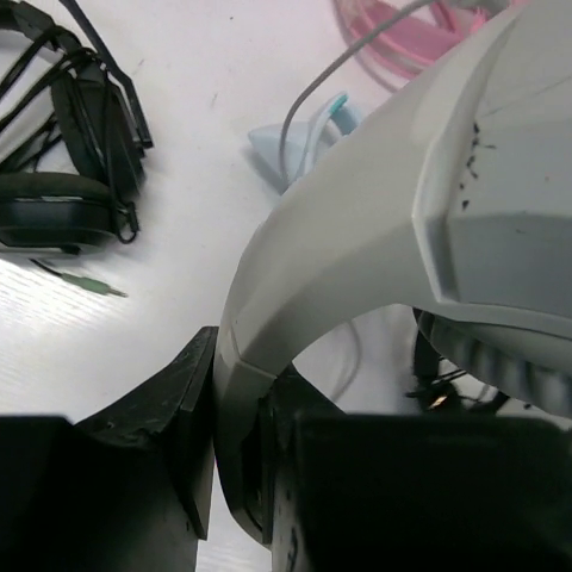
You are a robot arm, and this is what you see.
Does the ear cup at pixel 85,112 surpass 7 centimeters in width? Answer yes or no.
No
